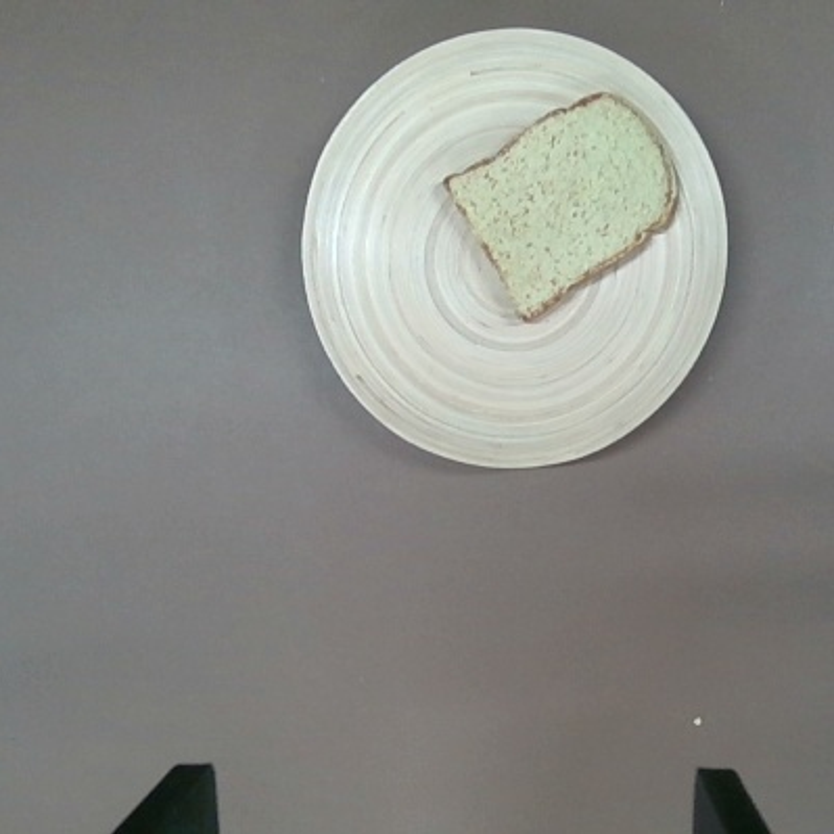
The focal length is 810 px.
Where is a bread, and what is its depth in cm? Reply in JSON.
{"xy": [567, 199], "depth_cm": 57.1}
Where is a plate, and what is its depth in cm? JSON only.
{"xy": [435, 333], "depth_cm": 60.7}
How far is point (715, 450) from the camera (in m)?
0.626
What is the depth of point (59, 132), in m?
0.609
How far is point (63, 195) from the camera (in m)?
0.616
